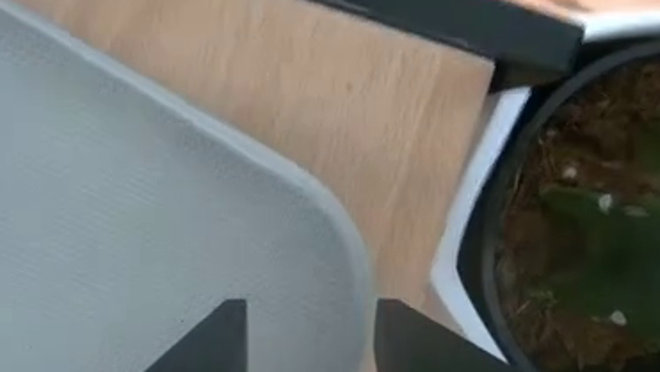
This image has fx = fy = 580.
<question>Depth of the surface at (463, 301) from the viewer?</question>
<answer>16.2 centimeters.</answer>
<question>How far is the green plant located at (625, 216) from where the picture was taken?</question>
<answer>15.2 centimeters.</answer>
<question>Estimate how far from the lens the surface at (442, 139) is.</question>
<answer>15.1 centimeters.</answer>
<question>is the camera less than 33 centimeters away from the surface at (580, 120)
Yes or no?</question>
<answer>Yes.</answer>
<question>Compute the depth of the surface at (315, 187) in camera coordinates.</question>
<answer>14.1 centimeters.</answer>
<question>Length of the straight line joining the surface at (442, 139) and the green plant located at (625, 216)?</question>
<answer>4.9 centimeters.</answer>
